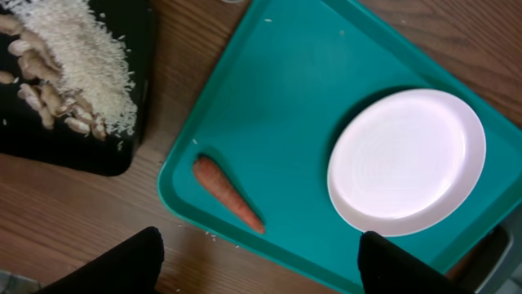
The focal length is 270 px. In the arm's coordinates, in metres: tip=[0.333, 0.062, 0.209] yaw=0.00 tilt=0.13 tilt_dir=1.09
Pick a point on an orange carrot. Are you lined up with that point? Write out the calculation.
Orange carrot: at (210, 176)
Going straight down, the gripper lands at: (249, 114)
Error right in the picture ≈ -0.044 m
Error up in the picture ≈ -0.064 m
Picture right, in the arm's axes = (cos(yaw), sin(yaw)) = (cos(0.00), sin(0.00)) = (1.000, 0.000)
Picture up, in the arm's axes = (-sin(yaw), cos(yaw)) = (0.000, 1.000)
Move = error right × picture right + error up × picture up = -0.044 × (1.000, 0.000) + (-0.064) × (0.000, 1.000) = (-0.044, -0.064) m
Target = tip + move = (0.333, 0.062) + (-0.044, -0.064) = (0.289, -0.002) m
Length of the move = √((-0.044)² + (-0.064)²) = 0.078 m
Lined up (within 0.02 m)? 0.078 ≥ 0.02, so no
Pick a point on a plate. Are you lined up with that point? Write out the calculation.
Plate: at (409, 158)
Going straight down, the gripper lands at: (249, 114)
Error right in the picture ≈ 0.194 m
Error up in the picture ≈ -0.055 m
Picture right, in the arm's axes = (cos(yaw), sin(yaw)) = (cos(0.00), sin(0.00)) = (1.000, 0.000)
Picture up, in the arm's axes = (-sin(yaw), cos(yaw)) = (0.000, 1.000)
Move = error right × picture right + error up × picture up = 0.194 × (1.000, 0.000) + (-0.055) × (0.000, 1.000) = (0.194, -0.055) m
Target = tip + move = (0.333, 0.062) + (0.194, -0.055) = (0.527, 0.007) m
Length of the move = √(0.194² + (-0.055)²) = 0.202 m
Lined up (within 0.02 m)? 0.202 ≥ 0.02, so no
